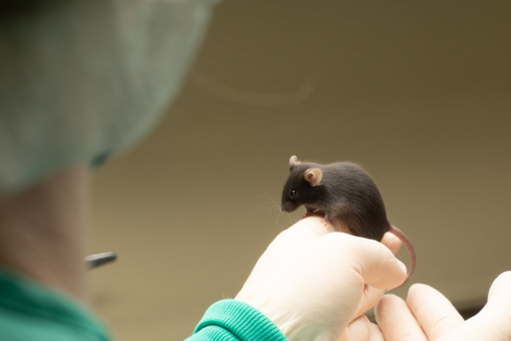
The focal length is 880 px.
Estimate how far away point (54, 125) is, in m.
0.255
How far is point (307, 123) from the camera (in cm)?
65.8
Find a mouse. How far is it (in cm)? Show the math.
Pixel: (341, 199)
Edges: (290, 169), (415, 252)
Span in the image = sqrt((415 - 290)^2 + (252 - 169)^2) = 150 px
Physical span: about 10.1 cm
Depth = focal length * physical span / span in the image = 880 * 10.1 / 150 = 59.3 cm
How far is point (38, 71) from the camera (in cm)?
25.2
